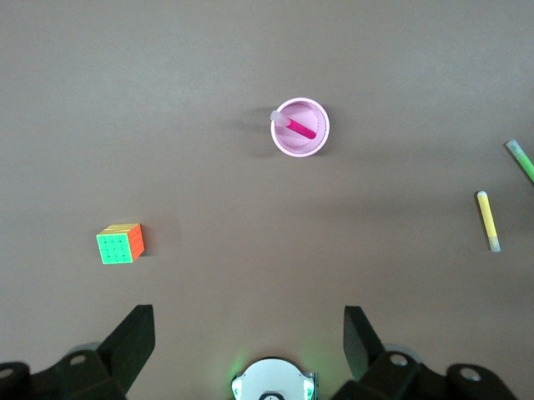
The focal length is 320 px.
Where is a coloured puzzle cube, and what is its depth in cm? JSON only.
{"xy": [121, 245], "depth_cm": 59.7}
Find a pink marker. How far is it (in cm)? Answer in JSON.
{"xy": [282, 120], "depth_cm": 50.0}
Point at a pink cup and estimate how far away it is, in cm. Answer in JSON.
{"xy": [303, 110], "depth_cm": 56.2}
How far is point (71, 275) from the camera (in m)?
0.679
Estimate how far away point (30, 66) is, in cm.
57.2
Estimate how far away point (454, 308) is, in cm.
67.4
